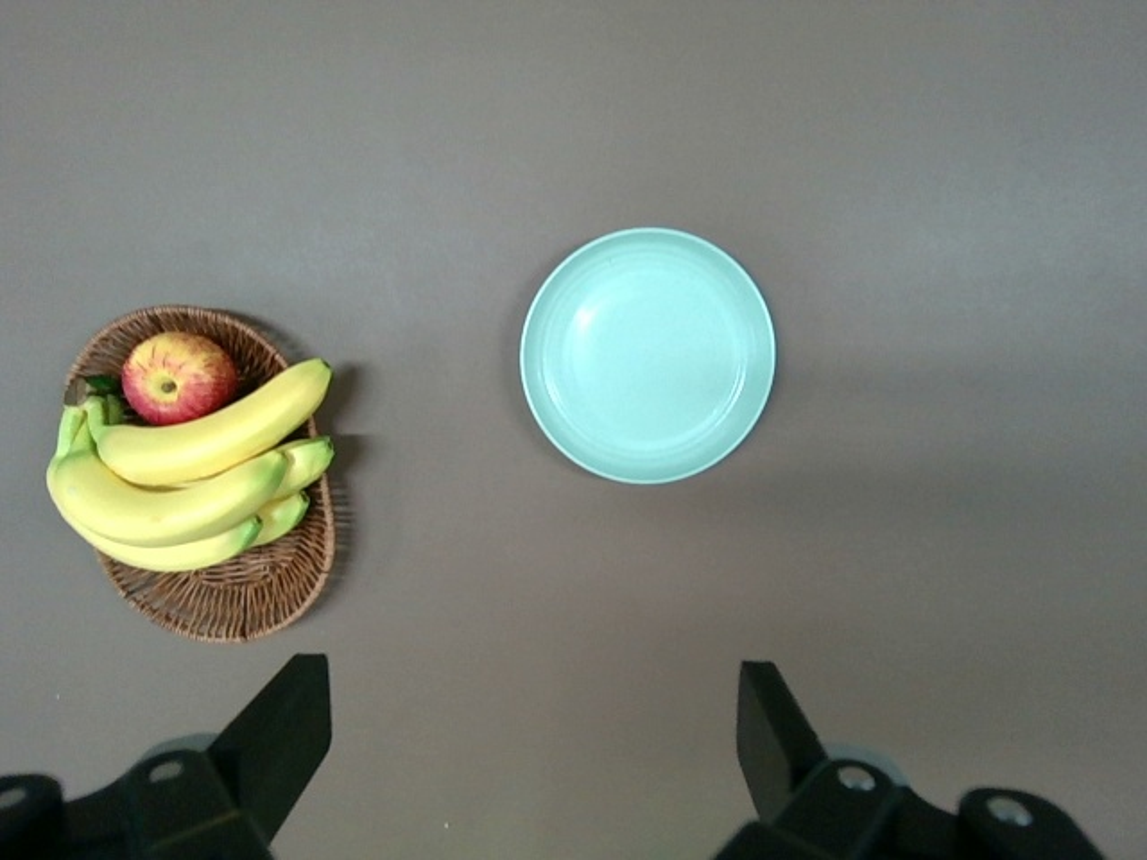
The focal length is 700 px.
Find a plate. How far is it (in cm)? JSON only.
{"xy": [647, 335], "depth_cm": 55.6}
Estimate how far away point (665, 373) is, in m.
0.560
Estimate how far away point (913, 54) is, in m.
0.521
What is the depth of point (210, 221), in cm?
55.2
